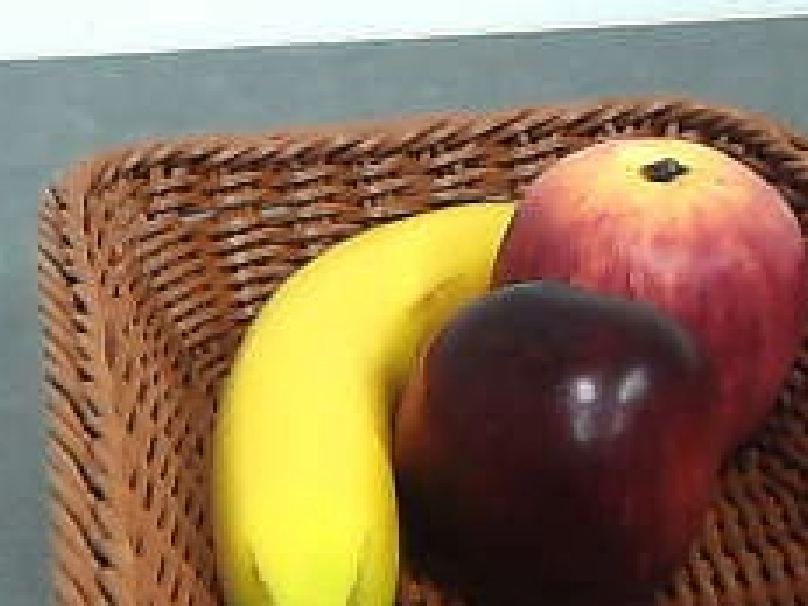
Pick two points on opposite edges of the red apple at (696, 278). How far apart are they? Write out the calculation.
Real span: about 6.7 cm
Endpoints: (547, 171), (795, 349)
Apparent span = sqrt((795 - 547)^2 + (349 - 171)^2) = 305 px
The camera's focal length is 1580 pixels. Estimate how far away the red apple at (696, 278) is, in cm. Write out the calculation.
Distance = focal length * real span / apparent span = 1580 * 6.7 / 305 = 34.7 cm
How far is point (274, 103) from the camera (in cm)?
64.8
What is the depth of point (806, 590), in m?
0.333
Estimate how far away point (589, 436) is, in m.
0.294
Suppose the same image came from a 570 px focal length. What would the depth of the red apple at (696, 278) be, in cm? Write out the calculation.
Distance = focal length * real span / apparent span = 570 * 6.7 / 305 = 12.5 cm
